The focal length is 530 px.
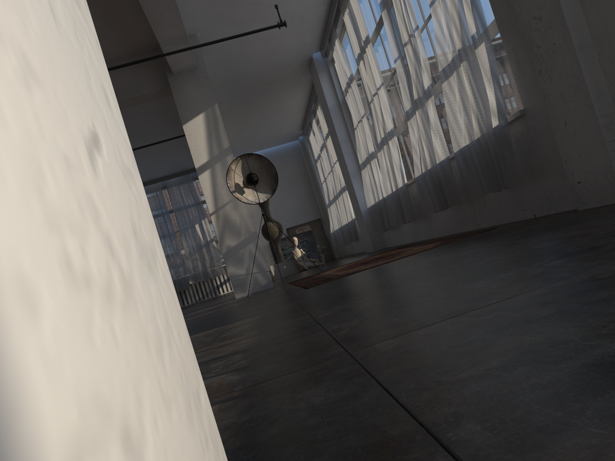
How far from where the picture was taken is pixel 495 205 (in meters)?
5.18

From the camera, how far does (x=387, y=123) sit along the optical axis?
7447 mm

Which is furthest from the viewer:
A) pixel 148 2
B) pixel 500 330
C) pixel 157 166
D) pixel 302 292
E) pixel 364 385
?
pixel 157 166

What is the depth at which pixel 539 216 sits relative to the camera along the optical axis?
174 inches

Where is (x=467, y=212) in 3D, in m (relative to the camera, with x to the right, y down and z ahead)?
(1.52, -0.33, 5.88)

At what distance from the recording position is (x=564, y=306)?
104 cm

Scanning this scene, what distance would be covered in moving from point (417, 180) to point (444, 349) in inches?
222

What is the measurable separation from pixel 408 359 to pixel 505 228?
3.43 metres

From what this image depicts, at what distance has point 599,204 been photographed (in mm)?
3446

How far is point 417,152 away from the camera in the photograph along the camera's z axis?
6438 mm

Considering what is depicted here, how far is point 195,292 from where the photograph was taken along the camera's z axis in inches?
634

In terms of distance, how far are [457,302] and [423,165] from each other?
16.0 feet

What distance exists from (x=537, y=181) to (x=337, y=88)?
661 cm

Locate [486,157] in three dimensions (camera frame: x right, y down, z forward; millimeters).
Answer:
(1335, -724, 4554)

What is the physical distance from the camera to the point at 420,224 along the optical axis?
7.64 m

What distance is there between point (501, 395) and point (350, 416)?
0.22 metres

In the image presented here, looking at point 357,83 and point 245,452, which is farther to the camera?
point 357,83

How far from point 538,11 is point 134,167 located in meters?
3.80

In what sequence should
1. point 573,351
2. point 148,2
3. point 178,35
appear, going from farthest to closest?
point 178,35 → point 148,2 → point 573,351

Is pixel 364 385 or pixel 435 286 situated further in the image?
pixel 435 286

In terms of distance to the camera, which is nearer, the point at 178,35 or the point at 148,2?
the point at 148,2

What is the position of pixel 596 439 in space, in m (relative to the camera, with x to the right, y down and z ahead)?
(0.25, 0.18, 0.49)

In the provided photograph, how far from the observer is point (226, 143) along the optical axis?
26.1 feet
